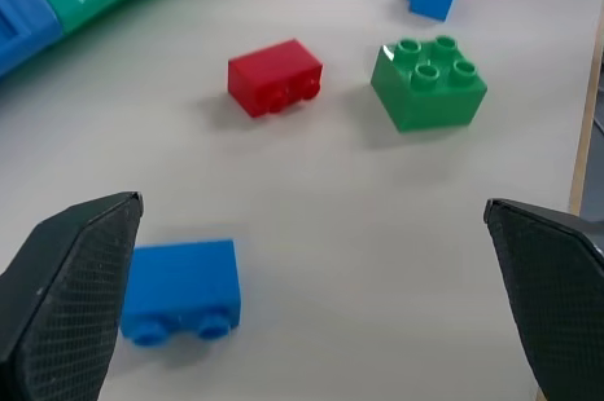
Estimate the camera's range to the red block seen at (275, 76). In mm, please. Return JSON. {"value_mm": 190}
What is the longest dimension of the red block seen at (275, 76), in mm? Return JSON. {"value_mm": 37}
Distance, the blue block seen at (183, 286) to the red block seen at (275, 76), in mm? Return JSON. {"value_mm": 92}
